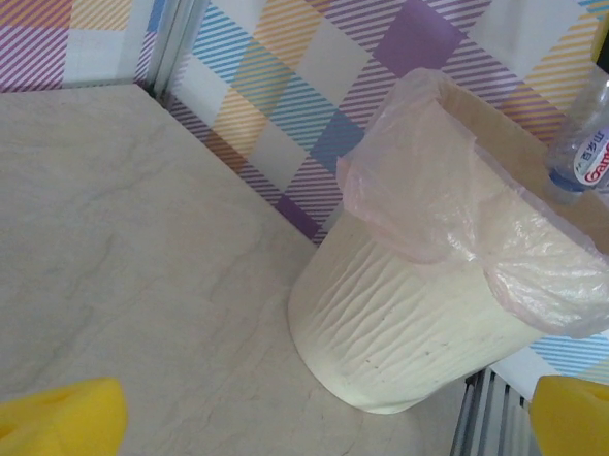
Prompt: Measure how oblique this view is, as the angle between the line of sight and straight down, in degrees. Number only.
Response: 55

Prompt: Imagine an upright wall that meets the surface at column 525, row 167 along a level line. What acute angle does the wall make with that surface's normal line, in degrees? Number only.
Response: 75

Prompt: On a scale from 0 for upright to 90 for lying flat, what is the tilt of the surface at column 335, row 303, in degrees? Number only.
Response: 4

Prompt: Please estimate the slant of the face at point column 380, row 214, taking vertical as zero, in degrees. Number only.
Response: 20

